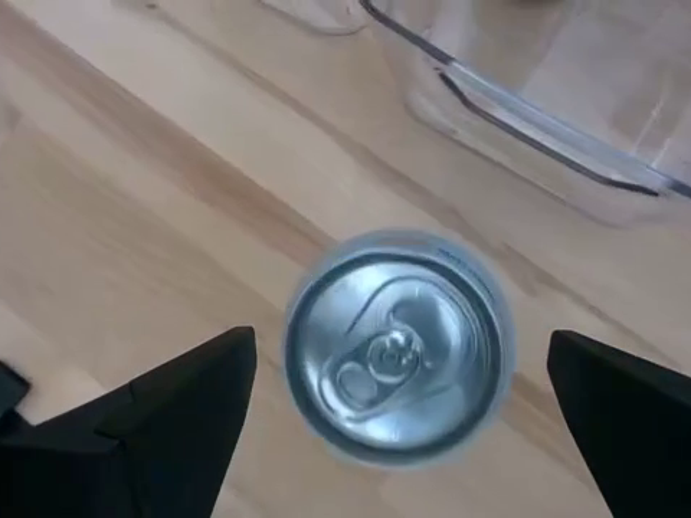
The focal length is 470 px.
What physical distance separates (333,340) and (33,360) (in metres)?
0.24

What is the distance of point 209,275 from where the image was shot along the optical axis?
0.834ft

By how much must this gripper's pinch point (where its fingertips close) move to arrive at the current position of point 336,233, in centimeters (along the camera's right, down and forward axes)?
(-1.9, -3.2, 13.5)

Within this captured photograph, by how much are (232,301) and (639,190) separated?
0.21 metres

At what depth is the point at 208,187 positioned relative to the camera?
25.5cm

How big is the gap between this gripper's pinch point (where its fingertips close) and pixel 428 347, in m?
0.008

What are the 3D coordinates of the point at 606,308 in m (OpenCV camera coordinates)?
(0.128, 0.024, 0.223)

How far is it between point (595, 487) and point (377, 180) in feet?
0.61

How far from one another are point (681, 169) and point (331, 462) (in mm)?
227

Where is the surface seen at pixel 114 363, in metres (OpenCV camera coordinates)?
(-0.129, 0.058, 0.263)

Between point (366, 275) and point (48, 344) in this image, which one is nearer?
point (366, 275)

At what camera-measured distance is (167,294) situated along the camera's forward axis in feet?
0.85

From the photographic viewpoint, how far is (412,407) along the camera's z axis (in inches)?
4.49

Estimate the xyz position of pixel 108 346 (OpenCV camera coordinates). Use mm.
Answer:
(-132, 49, 263)

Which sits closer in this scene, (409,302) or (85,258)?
(409,302)

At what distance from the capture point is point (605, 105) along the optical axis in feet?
0.73

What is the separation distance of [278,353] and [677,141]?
0.737 ft

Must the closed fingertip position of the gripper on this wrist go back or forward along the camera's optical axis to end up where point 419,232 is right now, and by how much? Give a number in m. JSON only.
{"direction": "forward", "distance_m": 0.128}

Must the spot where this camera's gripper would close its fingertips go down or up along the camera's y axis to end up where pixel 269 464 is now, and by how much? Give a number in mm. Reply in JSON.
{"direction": "down", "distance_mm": 90}

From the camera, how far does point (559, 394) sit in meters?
0.10

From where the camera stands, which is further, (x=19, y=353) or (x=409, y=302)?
(x=19, y=353)

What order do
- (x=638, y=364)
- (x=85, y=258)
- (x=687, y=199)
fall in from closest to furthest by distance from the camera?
1. (x=638, y=364)
2. (x=687, y=199)
3. (x=85, y=258)

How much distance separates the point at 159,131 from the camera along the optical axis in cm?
26.0

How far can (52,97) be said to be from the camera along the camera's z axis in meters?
0.27

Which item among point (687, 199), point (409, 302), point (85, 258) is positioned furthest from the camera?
point (85, 258)

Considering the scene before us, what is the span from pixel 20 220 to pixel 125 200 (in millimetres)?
67

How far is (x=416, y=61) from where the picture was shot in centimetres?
23.8
